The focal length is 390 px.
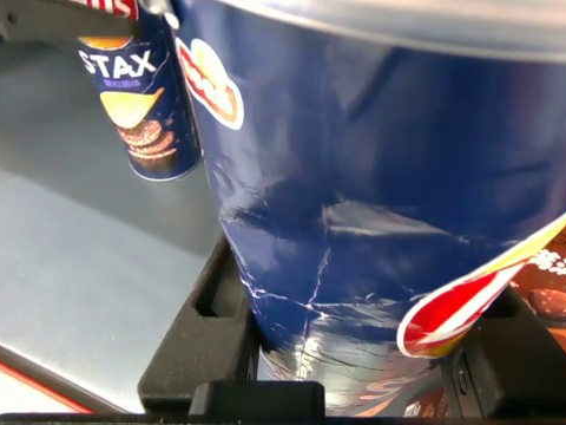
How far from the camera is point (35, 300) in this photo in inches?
12.07

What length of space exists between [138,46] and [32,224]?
0.596ft

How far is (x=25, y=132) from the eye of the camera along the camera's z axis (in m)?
0.412

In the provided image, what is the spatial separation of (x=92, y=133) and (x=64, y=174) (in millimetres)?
54

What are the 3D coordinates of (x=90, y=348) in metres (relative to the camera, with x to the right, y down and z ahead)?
(-0.135, 0.096, 0.285)

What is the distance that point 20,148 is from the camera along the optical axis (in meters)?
0.400

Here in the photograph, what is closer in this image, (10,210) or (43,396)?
(43,396)

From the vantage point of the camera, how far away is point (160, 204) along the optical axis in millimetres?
357

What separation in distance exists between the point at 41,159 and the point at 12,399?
214mm

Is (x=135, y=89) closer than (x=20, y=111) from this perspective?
Yes

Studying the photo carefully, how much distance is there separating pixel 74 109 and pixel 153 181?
5.59 inches

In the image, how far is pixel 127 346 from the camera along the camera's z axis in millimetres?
285

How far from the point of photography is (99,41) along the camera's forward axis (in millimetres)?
267

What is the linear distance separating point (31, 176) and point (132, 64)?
0.173m

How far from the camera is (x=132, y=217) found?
35.0cm

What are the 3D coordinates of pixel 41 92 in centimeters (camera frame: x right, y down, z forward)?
(-26.4, -13.2, 44.9)

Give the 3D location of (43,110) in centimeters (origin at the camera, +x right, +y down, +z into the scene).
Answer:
(-25.3, -10.8, 43.2)

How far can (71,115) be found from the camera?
1.398 feet

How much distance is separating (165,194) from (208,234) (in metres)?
0.061

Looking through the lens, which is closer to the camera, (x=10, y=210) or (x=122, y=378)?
(x=122, y=378)

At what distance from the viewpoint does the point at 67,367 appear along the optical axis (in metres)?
0.278
